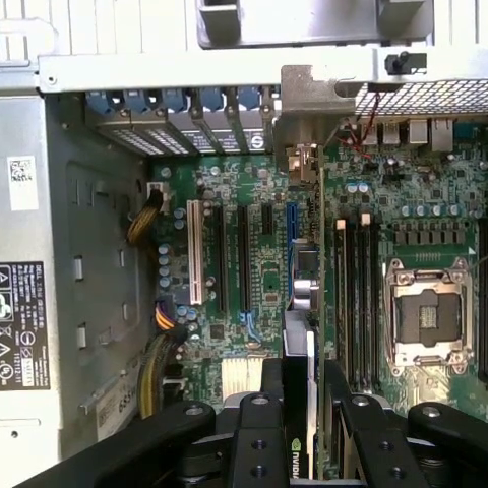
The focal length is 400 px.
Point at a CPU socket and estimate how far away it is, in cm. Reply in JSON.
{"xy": [429, 304], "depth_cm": 34.1}
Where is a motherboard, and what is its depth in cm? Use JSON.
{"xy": [427, 251], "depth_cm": 34.1}
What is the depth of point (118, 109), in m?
0.223
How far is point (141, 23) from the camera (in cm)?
34.9
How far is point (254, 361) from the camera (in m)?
0.341
